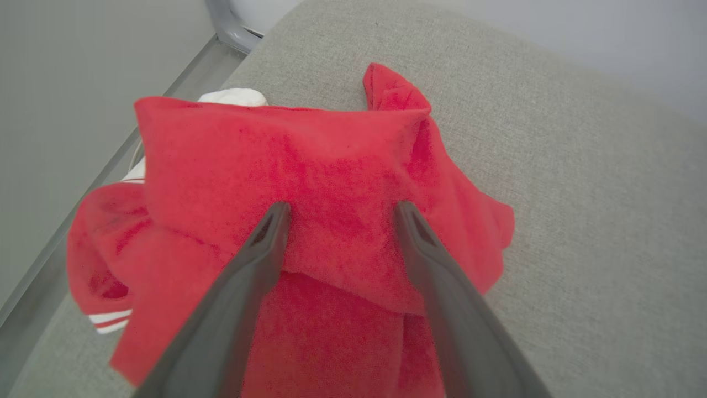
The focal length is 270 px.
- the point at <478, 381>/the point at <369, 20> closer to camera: The point at <478, 381>.
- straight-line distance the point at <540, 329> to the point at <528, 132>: 13.7 cm.
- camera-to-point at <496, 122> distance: 20.5 cm.
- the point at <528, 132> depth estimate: 20.3 cm.
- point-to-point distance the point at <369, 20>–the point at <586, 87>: 20.8 cm.
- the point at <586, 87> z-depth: 23.4 cm.
